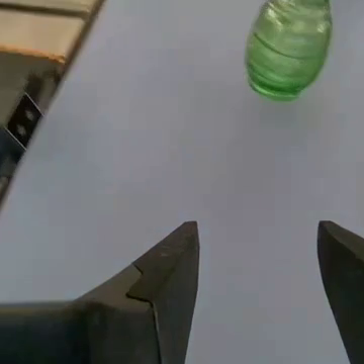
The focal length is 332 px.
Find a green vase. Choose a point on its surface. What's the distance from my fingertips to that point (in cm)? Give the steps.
Where the fingertips would meet: at (257, 238), depth: about 10.9 cm
Green vase: at (289, 46), depth: about 27.5 cm
Ahead = object depth - fingertip depth = 27.5 - 10.9 = 16.6 cm
Right of the fingertips: about 4.3 cm
Down from the fingertips: about -13.2 cm
Distance = sqrt(ahead^2 + right^2 + down^2) = sqrt(16.6^2 + 4.3^2 + (-13.2)^2) = 21.6 cm
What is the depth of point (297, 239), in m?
0.289
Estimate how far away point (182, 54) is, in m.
0.396
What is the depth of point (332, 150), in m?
0.336
